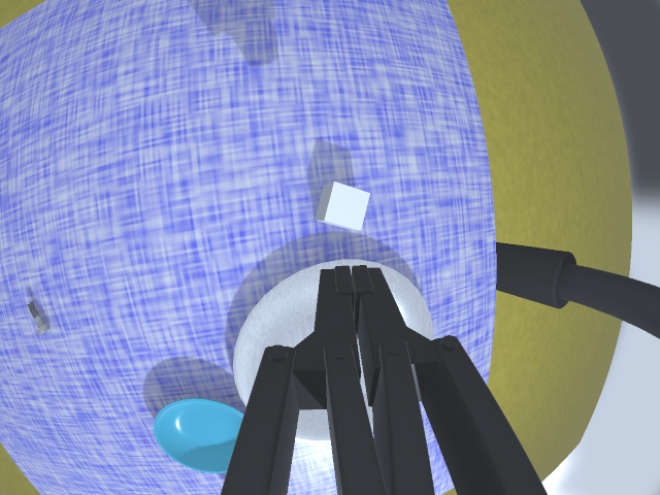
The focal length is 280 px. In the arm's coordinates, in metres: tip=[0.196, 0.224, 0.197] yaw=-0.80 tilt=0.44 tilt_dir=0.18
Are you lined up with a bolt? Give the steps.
Bolt: pixel (37, 319)
Spot straight below the gripper: (296, 251)
Offset right in the picture ≈ -0.252 m
Offset up in the picture ≈ -0.049 m
Picture right, in the arm's axes = (cos(yaw), sin(yaw)) = (cos(-0.80), sin(-0.80)) = (0.697, -0.717)
Picture up, in the arm's axes = (-sin(yaw), cos(yaw)) = (0.717, 0.697)
Move = offset right × picture right + offset up × picture up = -0.252 × (0.697, -0.717) + (-0.049) × (0.717, 0.697) = (-0.211, 0.147) m
New position = tip + move = (0.196, 0.224) + (-0.211, 0.147) = (-0.015, 0.371) m
Distance to move = √((-0.211)² + 0.147²) = 0.257 m
Lined up (within 0.02 m)? 0.257 ≥ 0.02, so no
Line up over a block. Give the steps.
Block: pixel (342, 206)
Spot straight below the gripper: (296, 251)
Offset right in the picture ≈ 0.029 m
Offset up in the picture ≈ 0.034 m
Picture right, in the arm's axes = (cos(yaw), sin(yaw)) = (cos(-0.80), sin(-0.80)) = (0.697, -0.717)
Picture up, in the arm's axes = (-sin(yaw), cos(yaw)) = (0.717, 0.697)
Move = offset right × picture right + offset up × picture up = 0.029 × (0.697, -0.717) + 0.034 × (0.717, 0.697) = (0.045, 0.003) m
New position = tip + move = (0.196, 0.224) + (0.045, 0.003) = (0.241, 0.227) m
Distance to move = √(0.045² + 0.003²) = 0.045 m
Lined up before the move (within 0.02 m)? 0.045 ≥ 0.02, so no
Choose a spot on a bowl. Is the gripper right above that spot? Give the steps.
Bowl: pixel (198, 433)
Spot straight below the gripper: (296, 251)
Offset right in the picture ≈ -0.109 m
Offset up in the picture ≈ -0.172 m
Picture right, in the arm's axes = (cos(yaw), sin(yaw)) = (cos(-0.80), sin(-0.80)) = (0.697, -0.717)
Picture up, in the arm's axes = (-sin(yaw), cos(yaw)) = (0.717, 0.697)
Move = offset right × picture right + offset up × picture up = -0.109 × (0.697, -0.717) + (-0.172) × (0.717, 0.697) = (-0.199, -0.042) m
New position = tip + move = (0.196, 0.224) + (-0.199, -0.042) = (-0.003, 0.182) m
Distance to move = √((-0.199)² + (-0.042)²) = 0.203 m
Lined up (within 0.02 m)? 0.203 ≥ 0.02, so no
